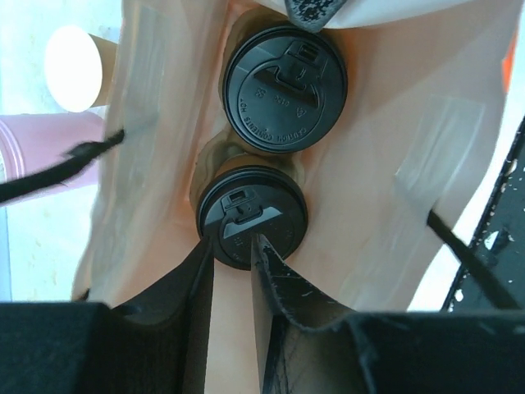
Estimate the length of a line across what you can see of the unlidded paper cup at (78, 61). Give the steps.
True size: about 8.6 cm
Edge pixels: (70, 111), (84, 31)
Size in the image = sqrt((84 - 70)^2 + (111 - 31)^2) = 81 px
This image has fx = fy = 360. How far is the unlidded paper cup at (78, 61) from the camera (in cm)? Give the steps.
Distance = focal length * true size / size in the image = 360 * 8.6 / 81 = 38.2 cm
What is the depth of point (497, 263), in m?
0.31
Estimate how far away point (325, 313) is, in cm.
7.0
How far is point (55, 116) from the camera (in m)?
0.45
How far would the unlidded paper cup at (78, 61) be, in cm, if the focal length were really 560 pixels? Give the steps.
Distance = focal length * true size / size in the image = 560 * 8.6 / 81 = 59.5 cm
